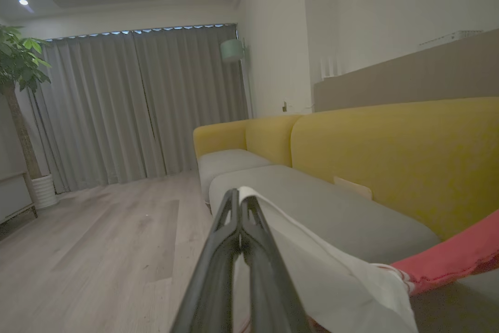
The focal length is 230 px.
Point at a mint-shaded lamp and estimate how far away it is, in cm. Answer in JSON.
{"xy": [232, 50], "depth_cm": 288.1}
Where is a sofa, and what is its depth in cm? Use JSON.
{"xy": [404, 152], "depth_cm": 73.3}
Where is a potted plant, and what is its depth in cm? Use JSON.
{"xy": [2, 60], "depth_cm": 210.4}
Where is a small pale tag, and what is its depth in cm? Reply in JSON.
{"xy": [352, 188], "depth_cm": 100.2}
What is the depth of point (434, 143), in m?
0.636
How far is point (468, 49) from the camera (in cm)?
73.8
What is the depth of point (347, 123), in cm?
101.9
